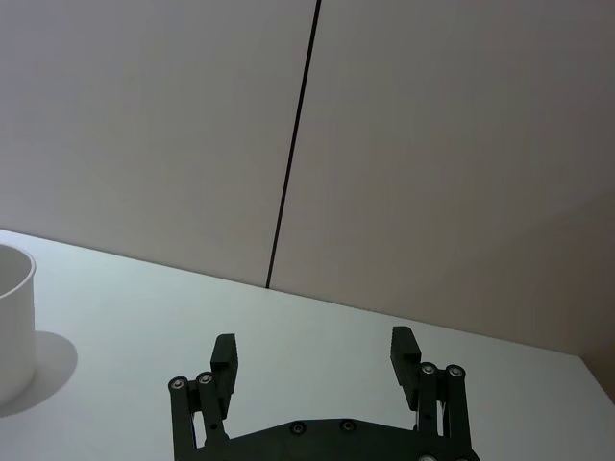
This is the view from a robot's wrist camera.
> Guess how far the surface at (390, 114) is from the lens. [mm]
382 mm
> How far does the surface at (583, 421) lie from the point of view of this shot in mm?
412 mm
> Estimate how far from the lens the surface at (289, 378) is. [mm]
390 mm
